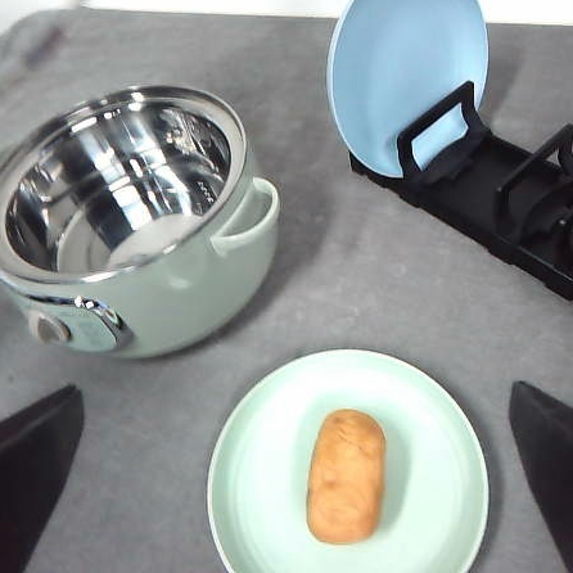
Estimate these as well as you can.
Q: How wide does the hand have to open to take the potato?
A: 0.050 m
Q: Teleop here, how wide is the open steamer so I can set the jaws?
A: 0.221 m
Q: Distance of the green plate from the lens?
A: 0.438 m
Q: Please estimate the real-world length of the potato, taking its longest visible dimension.
A: 0.088 m
Q: Is the potato or is the open steamer the farther one from the camera?
A: the open steamer
